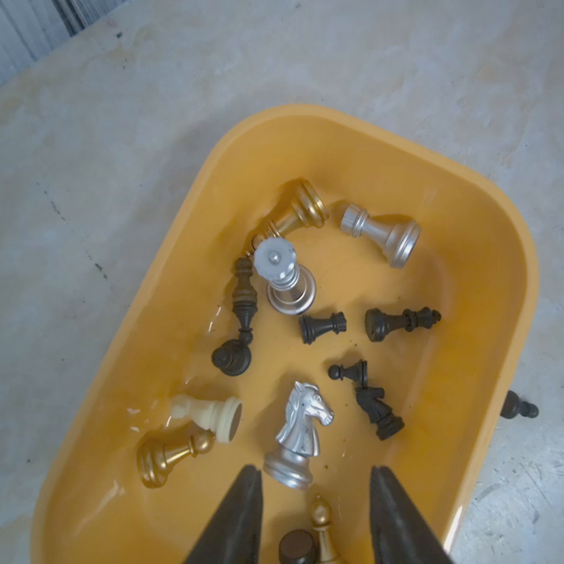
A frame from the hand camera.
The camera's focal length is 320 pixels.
In the photo, the storage box near (521,274) is found to the right of the gripper.
Only counting the approach direction, the storage box near (521,274) is forward of the fingertip plane by 7 cm.
To aim directly at the storage box near (521,274), the end effector must shift, in its own camera frame, up.
